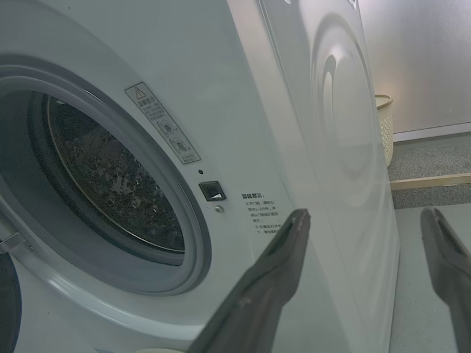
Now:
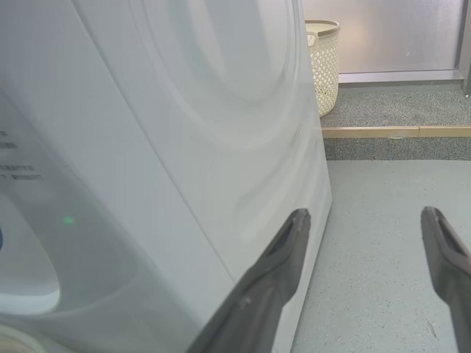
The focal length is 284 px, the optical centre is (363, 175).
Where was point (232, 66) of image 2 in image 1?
[349, 146]
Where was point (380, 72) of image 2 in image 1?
[427, 128]
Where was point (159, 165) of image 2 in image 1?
[327, 213]
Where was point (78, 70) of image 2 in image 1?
[305, 162]
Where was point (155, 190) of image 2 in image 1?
[326, 228]
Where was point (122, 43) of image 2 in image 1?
[316, 145]
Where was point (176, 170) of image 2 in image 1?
[332, 216]
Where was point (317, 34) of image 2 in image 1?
[377, 107]
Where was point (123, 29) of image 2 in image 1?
[316, 137]
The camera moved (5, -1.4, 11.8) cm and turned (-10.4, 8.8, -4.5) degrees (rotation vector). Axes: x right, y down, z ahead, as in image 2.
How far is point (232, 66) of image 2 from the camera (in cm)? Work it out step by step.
Match in image 1: (349, 146)
Lens distortion: small
Without the rotation = (349, 146) rotated by (10.4, -8.8, 4.5) degrees = (308, 88)
Shift in x = 308 - 232 = 76 px
Pixels from centre = 308 - 363 = -55 px
Depth = (focal length × move right - pixels from centre × move ahead) / shift = (284 × 5 - (-55) × 11.8) / 76 = (1420 - (-649)) / 76 = 2069 / 76 = 27.2 cm
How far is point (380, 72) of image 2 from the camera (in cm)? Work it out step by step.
Match in image 1: (427, 128)
Lens distortion: small
Without the rotation = (427, 128) rotated by (10.4, -8.8, 4.5) degrees = (390, 78)
Shift in x = 390 - 380 = 10 px
Pixels from centre = 390 - 363 = 27 px
Depth = (focal length × move right - pixels from centre × move ahead) / shift = (284 × 5 - 27 × 11.8) / 10 = (1420 - 318.6) / 10 = 1101.4 / 10 = 110.1 cm
